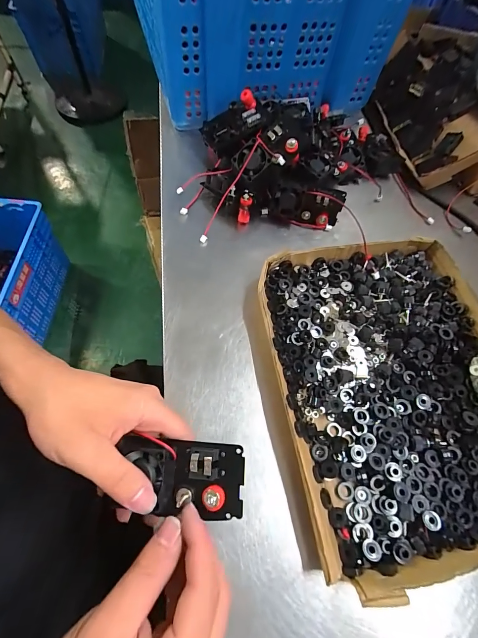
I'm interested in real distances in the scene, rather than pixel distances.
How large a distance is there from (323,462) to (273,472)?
1.87 inches

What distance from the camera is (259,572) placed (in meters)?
0.255

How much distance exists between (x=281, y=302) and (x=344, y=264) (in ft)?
0.321

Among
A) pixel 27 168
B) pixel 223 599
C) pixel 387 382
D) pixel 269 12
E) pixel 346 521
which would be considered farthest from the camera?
pixel 27 168

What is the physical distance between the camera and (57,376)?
8.89 inches

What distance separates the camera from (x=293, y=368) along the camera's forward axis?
31.5 cm

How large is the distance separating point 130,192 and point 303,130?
1.443 meters

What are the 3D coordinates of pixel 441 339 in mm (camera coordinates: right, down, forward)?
(223, 22, 339)

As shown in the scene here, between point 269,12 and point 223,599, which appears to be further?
point 269,12

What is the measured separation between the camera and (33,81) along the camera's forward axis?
1.724 metres

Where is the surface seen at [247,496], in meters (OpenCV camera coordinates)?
(0.007, 0.162, 0.282)

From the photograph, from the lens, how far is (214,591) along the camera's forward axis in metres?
0.174

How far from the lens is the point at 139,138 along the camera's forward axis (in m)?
0.925

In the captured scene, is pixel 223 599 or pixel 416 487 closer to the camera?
pixel 223 599

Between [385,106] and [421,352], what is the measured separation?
462 mm

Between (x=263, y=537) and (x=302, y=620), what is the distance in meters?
0.062

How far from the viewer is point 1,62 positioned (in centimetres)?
162.7

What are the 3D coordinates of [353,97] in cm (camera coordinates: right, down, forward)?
(18.6, -36.2, 50.4)

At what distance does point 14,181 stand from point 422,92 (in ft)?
5.922

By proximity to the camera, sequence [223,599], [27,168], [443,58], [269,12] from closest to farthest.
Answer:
[223,599] < [269,12] < [443,58] < [27,168]

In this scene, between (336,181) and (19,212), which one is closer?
(336,181)

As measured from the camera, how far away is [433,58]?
19.11 inches

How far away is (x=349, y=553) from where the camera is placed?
0.255m
